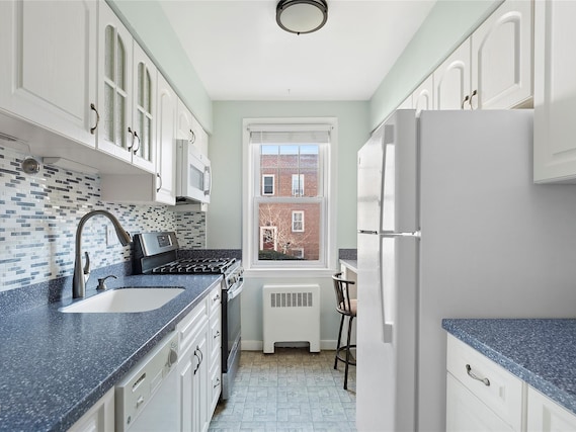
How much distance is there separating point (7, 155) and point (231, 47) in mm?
1660

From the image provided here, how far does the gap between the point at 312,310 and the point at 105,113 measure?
8.30 ft

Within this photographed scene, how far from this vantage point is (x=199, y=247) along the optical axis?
3.31 meters

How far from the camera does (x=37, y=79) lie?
905 millimetres

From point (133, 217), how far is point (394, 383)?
6.24 ft

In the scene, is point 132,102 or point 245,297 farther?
point 245,297

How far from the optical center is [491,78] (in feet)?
4.90

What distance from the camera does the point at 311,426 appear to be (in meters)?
2.12

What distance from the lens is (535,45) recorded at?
1247mm

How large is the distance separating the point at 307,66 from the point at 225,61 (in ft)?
2.09

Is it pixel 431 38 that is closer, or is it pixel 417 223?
pixel 417 223

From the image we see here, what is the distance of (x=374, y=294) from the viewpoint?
1619 mm

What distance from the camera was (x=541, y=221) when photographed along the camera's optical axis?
132 cm

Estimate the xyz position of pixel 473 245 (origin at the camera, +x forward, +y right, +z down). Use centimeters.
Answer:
(133, 70, 11)

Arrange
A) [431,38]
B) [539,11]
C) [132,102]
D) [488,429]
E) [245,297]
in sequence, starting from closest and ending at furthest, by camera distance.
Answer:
[488,429], [539,11], [132,102], [431,38], [245,297]

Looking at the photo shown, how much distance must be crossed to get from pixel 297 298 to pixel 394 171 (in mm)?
2172

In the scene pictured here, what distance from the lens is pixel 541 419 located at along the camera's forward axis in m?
0.85

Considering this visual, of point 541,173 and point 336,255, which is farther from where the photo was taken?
point 336,255

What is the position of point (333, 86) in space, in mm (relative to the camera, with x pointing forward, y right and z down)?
(3078, 405, -1161)

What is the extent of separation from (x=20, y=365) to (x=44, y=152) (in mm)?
869

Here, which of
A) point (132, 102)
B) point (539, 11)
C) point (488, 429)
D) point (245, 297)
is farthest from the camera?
point (245, 297)

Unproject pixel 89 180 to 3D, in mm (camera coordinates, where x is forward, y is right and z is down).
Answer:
(1773, -1053, -188)

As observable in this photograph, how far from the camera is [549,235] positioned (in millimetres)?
1316
